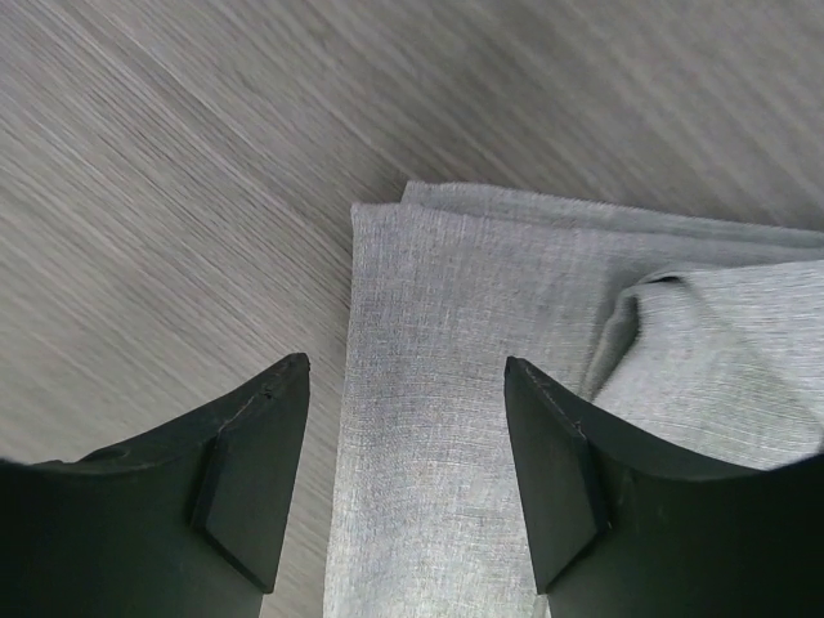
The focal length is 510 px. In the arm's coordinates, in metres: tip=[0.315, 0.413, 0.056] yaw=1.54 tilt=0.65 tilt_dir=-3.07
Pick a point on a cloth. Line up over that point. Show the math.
Cloth: at (473, 276)
Where the gripper would land: (413, 338)
Gap right in the image ≈ 0.020 m
Gap up in the image ≈ 0.024 m
Image right, in the arm's axes = (cos(yaw), sin(yaw)) = (cos(1.54), sin(1.54)) = (0.031, 1.000)
Image up, in the arm's axes = (-sin(yaw), cos(yaw)) = (-1.000, 0.031)
Move = gap right * image right + gap up * image up = 0.020 * (0.031, 1.000) + 0.024 * (-1.000, 0.031) = (-0.023, 0.021) m
New position = tip + move = (0.315, 0.413) + (-0.023, 0.021) = (0.292, 0.434) m
Distance to move = sqrt((-0.023)^2 + 0.021^2) = 0.031 m
Lined up before moving (within 0.02 m)? 0.031 >= 0.02, so no
